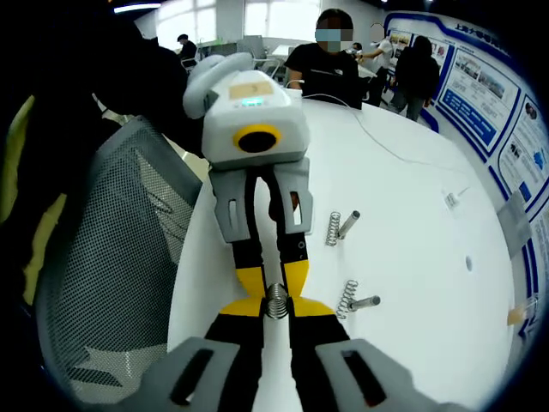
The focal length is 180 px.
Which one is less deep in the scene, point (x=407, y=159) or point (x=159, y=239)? point (x=159, y=239)
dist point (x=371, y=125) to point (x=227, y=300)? 0.595 m
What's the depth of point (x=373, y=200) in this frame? 0.300 m
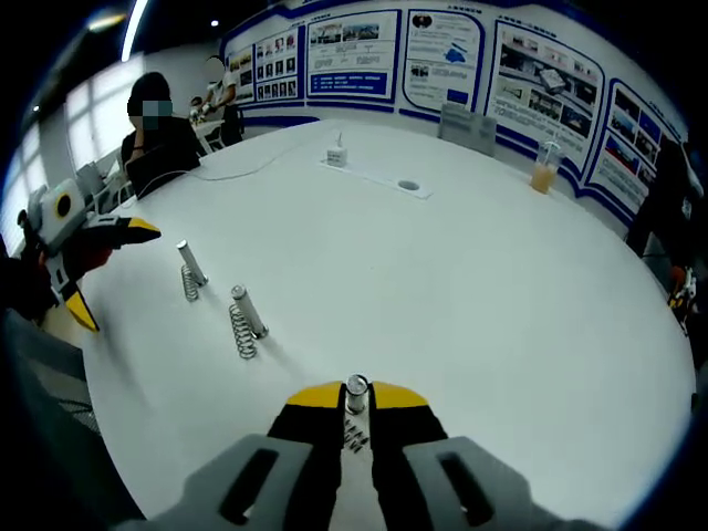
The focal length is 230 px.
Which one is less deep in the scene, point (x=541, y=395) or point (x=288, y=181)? point (x=541, y=395)
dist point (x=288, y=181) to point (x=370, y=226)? 0.207 m
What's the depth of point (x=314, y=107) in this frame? 2.259 m
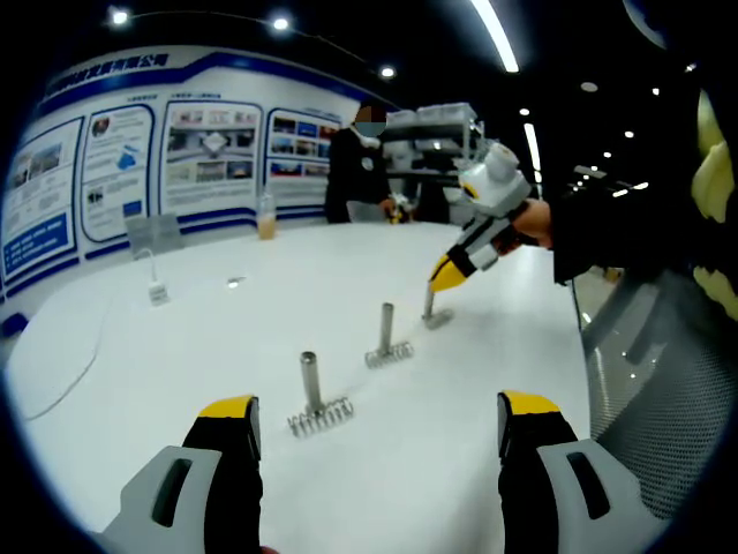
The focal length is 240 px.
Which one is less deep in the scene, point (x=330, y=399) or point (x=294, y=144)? point (x=330, y=399)
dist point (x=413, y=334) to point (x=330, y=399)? 0.144 m
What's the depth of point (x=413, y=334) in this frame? 0.300 m
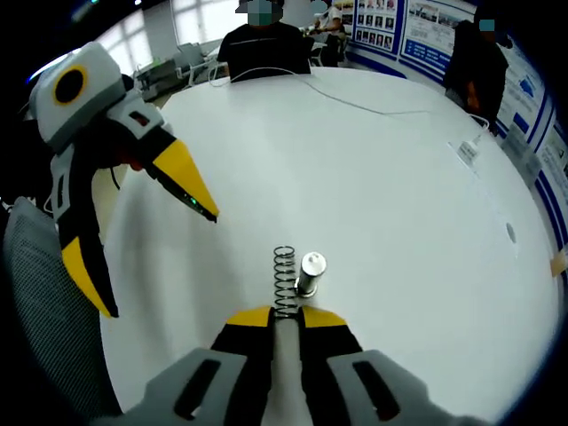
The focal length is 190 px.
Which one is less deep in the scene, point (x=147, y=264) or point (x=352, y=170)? point (x=147, y=264)
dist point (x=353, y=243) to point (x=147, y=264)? 0.187 m
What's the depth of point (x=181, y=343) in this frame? 0.103 m
